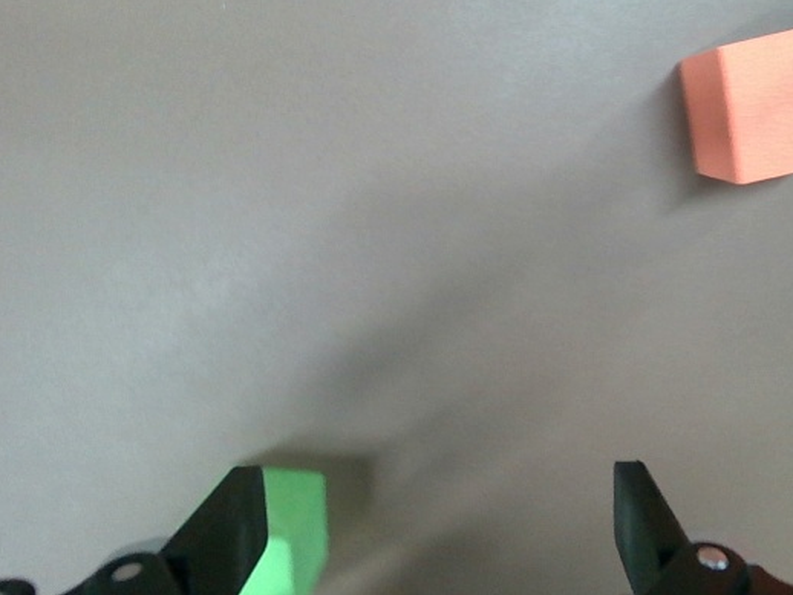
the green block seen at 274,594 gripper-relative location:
left by 10.0 centimeters, down by 14.1 centimeters and forward by 14.0 centimeters
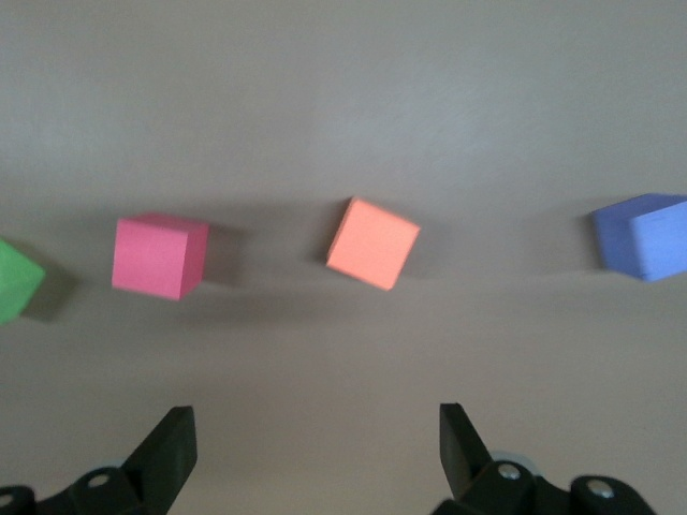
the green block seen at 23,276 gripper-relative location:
left by 28.9 centimeters, up by 1.8 centimeters and forward by 22.7 centimeters
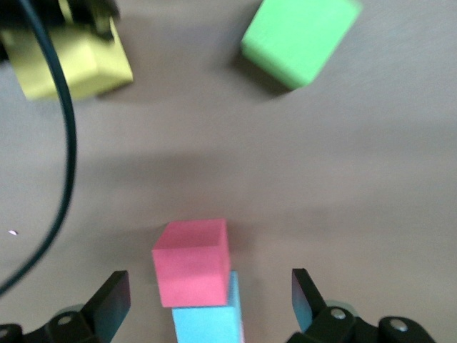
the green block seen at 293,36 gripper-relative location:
right by 5.5 centimeters, up by 15.1 centimeters and forward by 4.5 centimeters
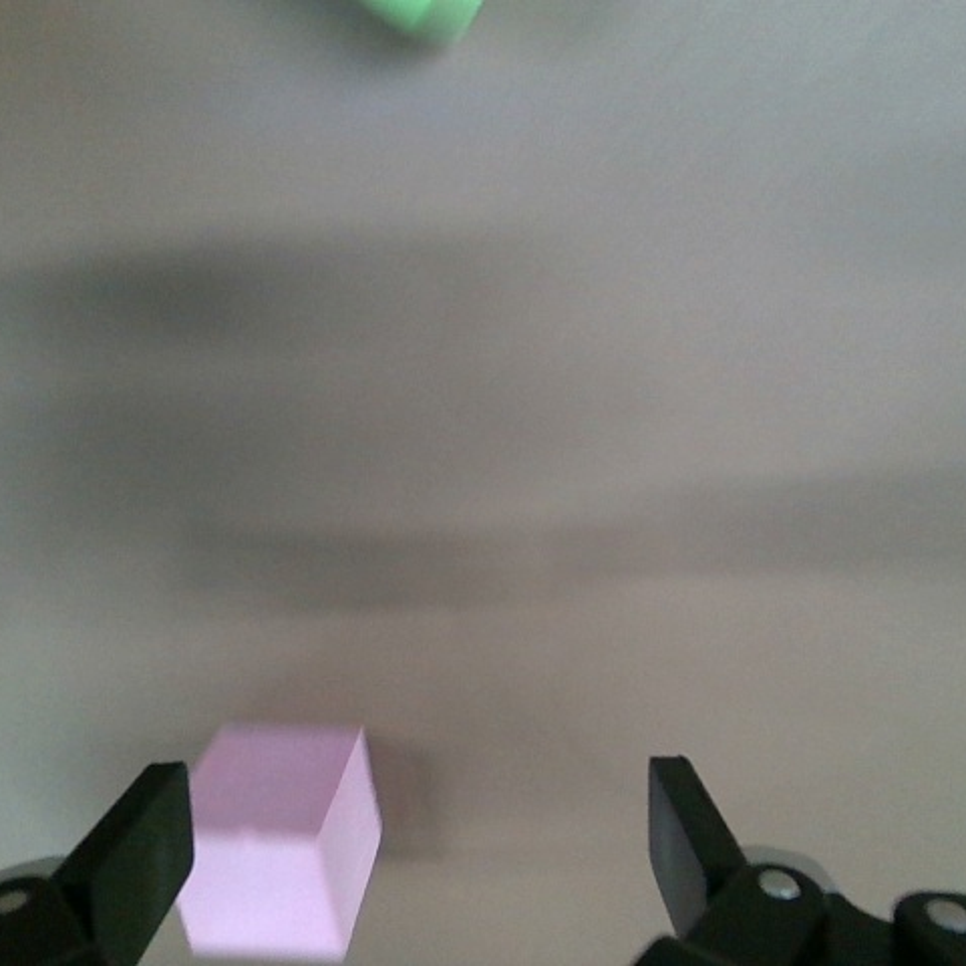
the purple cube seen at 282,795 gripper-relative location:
left by 5.6 centimeters, down by 6.2 centimeters and forward by 10.4 centimeters
